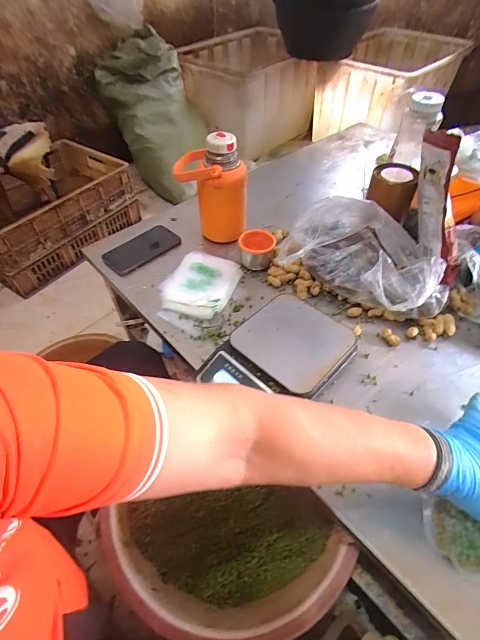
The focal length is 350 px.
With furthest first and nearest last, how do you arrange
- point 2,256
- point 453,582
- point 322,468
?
point 2,256 > point 453,582 > point 322,468

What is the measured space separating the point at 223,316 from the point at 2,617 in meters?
0.457

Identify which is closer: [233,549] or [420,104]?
[233,549]

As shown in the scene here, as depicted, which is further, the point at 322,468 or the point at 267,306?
the point at 267,306

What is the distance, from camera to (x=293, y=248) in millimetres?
630

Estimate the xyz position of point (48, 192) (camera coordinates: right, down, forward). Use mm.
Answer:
(-752, -499, 1357)

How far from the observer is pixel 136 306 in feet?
2.062

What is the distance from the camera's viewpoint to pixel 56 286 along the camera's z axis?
1.493m

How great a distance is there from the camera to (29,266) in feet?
4.278

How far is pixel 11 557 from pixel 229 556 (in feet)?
1.287

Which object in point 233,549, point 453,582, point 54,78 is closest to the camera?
point 453,582

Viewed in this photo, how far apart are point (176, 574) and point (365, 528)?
0.303 meters

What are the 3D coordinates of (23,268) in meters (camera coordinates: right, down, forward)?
(-0.807, -0.191, 1.285)

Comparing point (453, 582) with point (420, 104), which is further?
point (420, 104)

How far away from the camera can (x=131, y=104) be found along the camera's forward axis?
173.6cm

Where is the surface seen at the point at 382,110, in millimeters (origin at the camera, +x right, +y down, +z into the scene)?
(757, -1117, 1840)

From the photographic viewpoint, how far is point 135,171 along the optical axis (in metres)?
2.050

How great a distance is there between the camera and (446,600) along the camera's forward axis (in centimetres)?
35.2

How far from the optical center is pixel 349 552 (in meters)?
0.442

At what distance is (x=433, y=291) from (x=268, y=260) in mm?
294

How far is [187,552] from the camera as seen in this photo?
0.526m

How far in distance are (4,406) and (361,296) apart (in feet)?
1.787

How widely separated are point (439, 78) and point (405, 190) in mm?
1819
